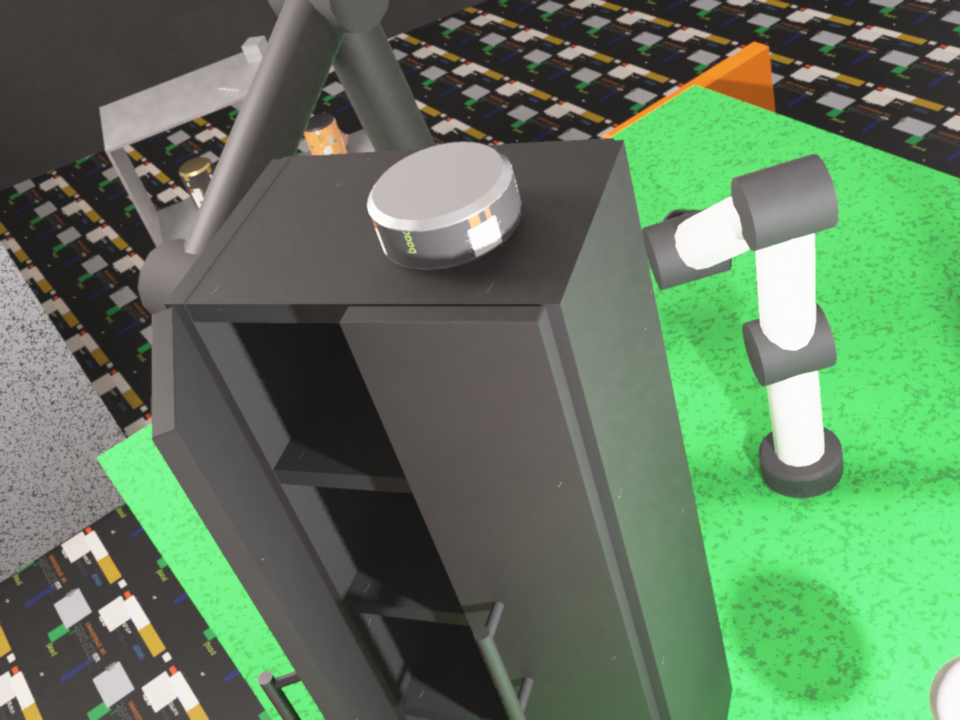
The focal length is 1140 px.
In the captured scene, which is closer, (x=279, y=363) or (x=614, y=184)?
(x=614, y=184)

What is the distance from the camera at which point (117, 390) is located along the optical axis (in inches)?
121.58

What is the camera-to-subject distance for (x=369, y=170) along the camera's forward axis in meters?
0.75

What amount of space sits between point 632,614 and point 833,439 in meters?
0.54

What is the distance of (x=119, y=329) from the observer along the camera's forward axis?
331.4cm

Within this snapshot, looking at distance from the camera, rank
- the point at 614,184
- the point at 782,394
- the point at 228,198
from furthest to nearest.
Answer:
the point at 782,394
the point at 228,198
the point at 614,184

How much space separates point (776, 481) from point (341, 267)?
698 millimetres

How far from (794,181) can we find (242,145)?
506mm

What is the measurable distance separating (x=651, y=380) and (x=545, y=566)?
144mm

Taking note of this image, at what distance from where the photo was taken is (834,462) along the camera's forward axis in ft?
3.94

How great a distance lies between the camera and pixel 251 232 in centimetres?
72.6

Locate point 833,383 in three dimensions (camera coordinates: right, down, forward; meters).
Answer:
(0.411, 0.027, 1.332)

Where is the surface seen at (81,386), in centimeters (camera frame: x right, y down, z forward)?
(-88.3, 5.9, 253.6)

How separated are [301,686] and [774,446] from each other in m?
0.56

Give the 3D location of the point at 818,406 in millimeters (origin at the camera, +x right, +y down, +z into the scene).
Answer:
(345, 47, 1166)

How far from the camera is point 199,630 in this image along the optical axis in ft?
7.78

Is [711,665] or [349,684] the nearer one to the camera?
[349,684]

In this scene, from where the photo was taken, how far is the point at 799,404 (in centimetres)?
114.9

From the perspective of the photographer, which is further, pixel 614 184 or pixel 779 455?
pixel 779 455

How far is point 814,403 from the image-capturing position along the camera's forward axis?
1.16 metres

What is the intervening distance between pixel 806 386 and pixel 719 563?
0.20 m

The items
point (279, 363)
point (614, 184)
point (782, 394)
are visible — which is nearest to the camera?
point (614, 184)

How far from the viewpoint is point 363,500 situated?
89.3cm
